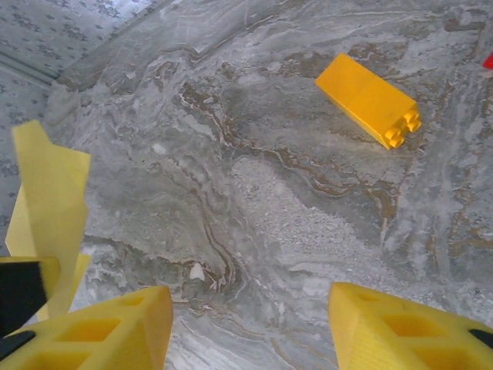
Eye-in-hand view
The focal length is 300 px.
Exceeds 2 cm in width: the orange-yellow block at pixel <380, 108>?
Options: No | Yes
Yes
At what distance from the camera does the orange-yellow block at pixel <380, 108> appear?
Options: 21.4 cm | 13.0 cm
21.4 cm
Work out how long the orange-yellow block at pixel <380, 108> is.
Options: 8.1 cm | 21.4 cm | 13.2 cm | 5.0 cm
8.1 cm
